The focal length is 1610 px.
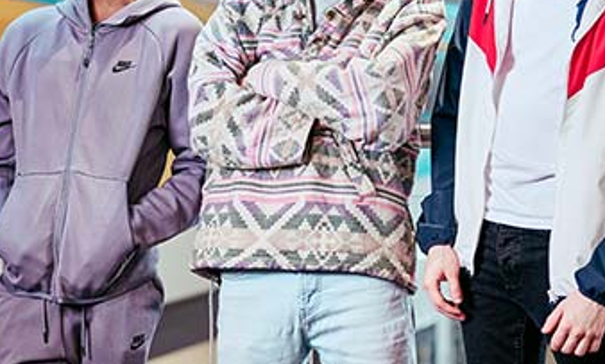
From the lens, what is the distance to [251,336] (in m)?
2.53

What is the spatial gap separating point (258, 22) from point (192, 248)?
501 mm

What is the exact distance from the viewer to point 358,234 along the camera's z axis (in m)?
2.48

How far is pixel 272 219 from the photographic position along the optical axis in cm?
251

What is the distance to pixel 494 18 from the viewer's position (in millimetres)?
2424

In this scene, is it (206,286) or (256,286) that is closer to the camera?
(256,286)

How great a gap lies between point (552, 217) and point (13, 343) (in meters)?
0.98

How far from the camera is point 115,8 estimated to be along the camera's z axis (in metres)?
2.81

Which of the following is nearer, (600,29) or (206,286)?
(600,29)

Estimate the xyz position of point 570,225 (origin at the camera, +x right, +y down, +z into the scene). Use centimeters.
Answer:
(38, 6, 227)

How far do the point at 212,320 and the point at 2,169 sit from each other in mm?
479

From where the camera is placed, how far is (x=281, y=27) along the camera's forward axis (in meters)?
2.58

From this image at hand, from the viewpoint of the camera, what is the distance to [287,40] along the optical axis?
101 inches

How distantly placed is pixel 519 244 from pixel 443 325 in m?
0.56

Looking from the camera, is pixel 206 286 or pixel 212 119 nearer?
pixel 212 119

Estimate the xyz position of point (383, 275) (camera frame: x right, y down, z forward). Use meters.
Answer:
(0.13, 0.14, 2.49)

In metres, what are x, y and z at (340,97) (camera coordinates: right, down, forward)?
(0.06, -0.13, 2.44)

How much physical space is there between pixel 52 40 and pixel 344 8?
1.86 ft

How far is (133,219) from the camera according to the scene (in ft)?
8.80

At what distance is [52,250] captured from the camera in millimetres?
2699

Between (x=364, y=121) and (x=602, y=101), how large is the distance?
37 cm
